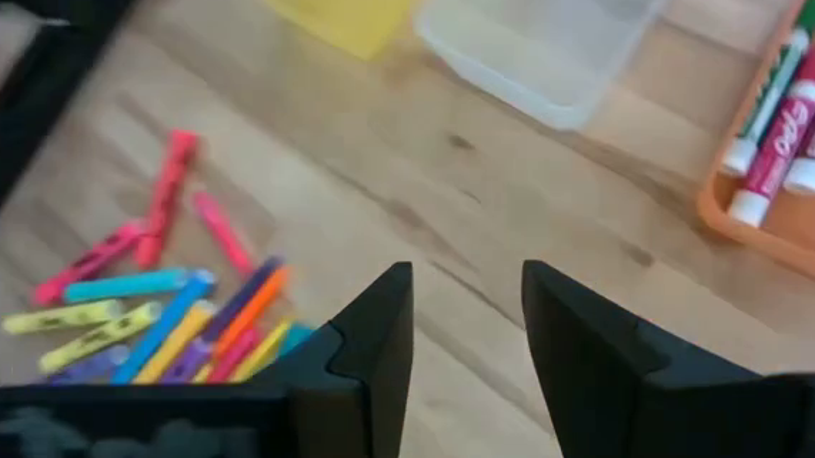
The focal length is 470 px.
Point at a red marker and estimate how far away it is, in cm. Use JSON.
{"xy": [183, 144], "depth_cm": 40.4}
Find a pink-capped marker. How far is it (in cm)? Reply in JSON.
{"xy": [107, 251], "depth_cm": 40.2}
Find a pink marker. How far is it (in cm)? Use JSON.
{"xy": [209, 209], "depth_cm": 38.9}
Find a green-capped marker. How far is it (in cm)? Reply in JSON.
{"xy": [741, 153], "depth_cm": 27.4}
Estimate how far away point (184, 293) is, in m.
0.37
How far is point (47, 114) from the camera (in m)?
0.45
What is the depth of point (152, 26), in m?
0.45
